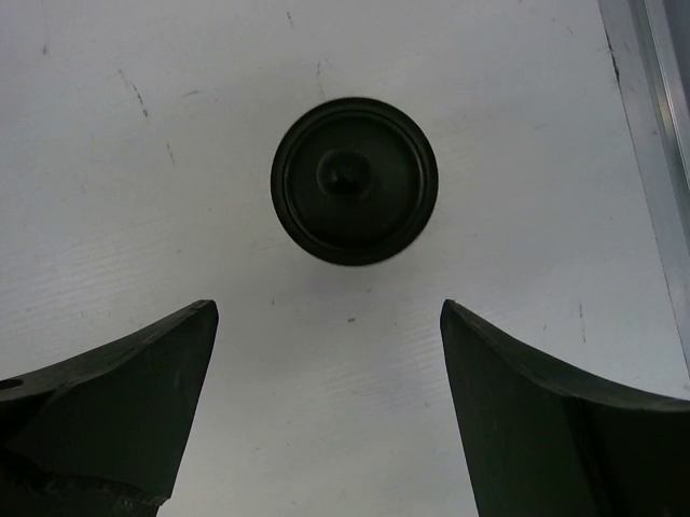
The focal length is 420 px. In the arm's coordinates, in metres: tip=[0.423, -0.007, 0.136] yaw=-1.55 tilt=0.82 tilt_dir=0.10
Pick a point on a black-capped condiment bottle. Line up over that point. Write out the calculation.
Black-capped condiment bottle: pixel (354, 180)
Spot straight below the gripper: (351, 277)
Gap right in the image ≈ 0.012 m
Gap up in the image ≈ 0.042 m
Image right, in the arm's axes = (cos(yaw), sin(yaw)) = (cos(-1.55), sin(-1.55)) = (0.021, -1.000)
Image up, in the arm's axes = (-sin(yaw), cos(yaw)) = (1.000, 0.021)
Move = gap right × image right + gap up × image up = 0.012 × (0.021, -1.000) + 0.042 × (1.000, 0.021) = (0.042, -0.011) m
New position = tip + move = (0.423, -0.007) + (0.042, -0.011) = (0.465, -0.018) m
Distance to move = √(0.042² + (-0.011)²) = 0.043 m
Lined up to begin with (within 0.02 m)? 0.043 ≥ 0.02, so no
